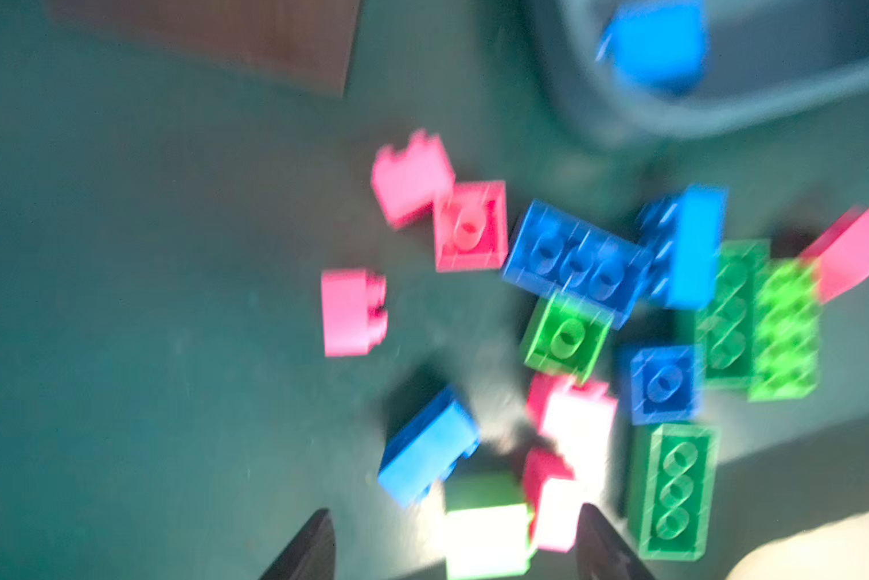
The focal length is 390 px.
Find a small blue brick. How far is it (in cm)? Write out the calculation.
Location: (662, 373)
Edges: (660, 347), (662, 422)
Apparent span = √((662 - 660)² + (422 - 347)²) = 75 px
Actual span ≈ 3.5 cm
Distance from the camera = focal length × actual span / apparent span = 390 × 3.5 / 75 = 18.2 cm
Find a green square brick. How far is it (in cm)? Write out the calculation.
Location: (562, 340)
Edges: (528, 327), (598, 356)
Apparent span = √((598 - 528)² + (356 - 327)²) = 76 px
Actual span ≈ 3.7 cm
Distance from the camera = focal length × actual span / apparent span = 390 × 3.7 / 76 = 19.0 cm
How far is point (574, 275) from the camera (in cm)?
18.5
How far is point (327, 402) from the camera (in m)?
0.203
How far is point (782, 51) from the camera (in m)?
0.200
